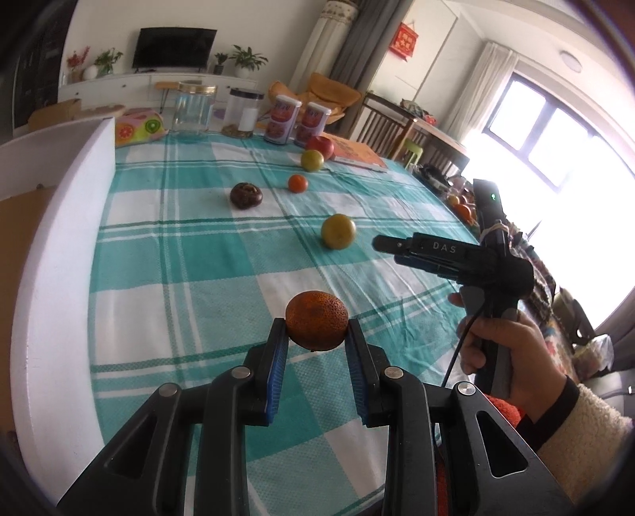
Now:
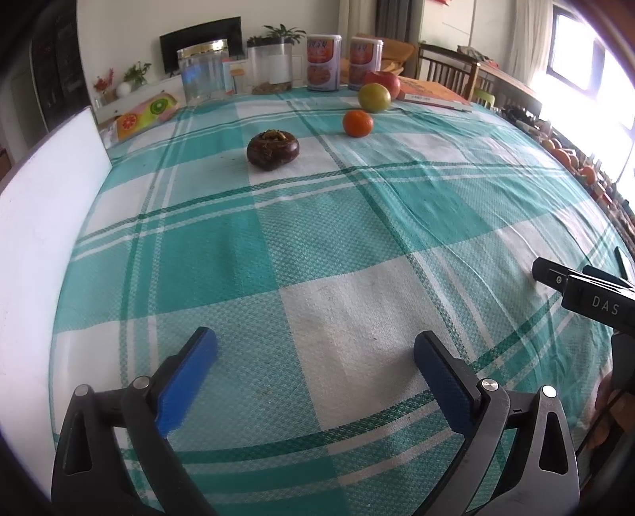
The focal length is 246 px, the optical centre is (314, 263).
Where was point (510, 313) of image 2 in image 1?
[372, 301]
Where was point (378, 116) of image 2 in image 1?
[312, 176]
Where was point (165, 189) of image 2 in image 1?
[173, 207]
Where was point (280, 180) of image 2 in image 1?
[250, 217]
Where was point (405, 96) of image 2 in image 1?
[335, 158]
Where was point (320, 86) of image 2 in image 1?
[274, 139]
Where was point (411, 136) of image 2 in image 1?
[331, 195]
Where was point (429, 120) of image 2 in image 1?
[347, 181]
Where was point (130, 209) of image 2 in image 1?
[149, 215]
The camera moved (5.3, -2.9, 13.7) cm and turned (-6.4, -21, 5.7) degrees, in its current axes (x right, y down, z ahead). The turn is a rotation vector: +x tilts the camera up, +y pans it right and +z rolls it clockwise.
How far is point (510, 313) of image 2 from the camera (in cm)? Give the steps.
Same point in image 1: (372, 301)
Lens distortion: too large to triangulate
Depth: about 11.7 cm
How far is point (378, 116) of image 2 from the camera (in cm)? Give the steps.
Same point in image 1: (312, 176)
Lens distortion: too large to triangulate
Depth: about 29.8 cm
